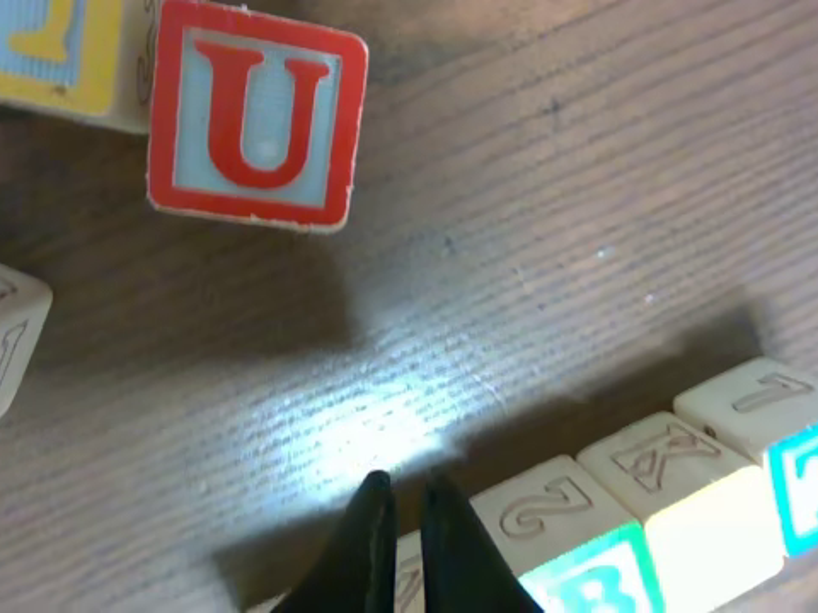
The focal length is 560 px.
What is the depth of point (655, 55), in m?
0.123
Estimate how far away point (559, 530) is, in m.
0.117
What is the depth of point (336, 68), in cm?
8.2
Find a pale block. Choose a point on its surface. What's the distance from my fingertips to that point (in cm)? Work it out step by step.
Where the fingertips would meet: pixel (398, 503), depth ≈ 9.5 cm
Pale block: pixel (694, 491), depth ≈ 11.5 cm
Forward = object depth - fingertip depth = 11.5 - 9.5 = 2.0 cm
Right of the fingertips ≈ 6.1 cm
Down from the fingertips ≈ 0.5 cm
Straight-line distance = √(forward² + right² + down²) = √(2.0² + 6.1² + 0.5²) = 6.4 cm
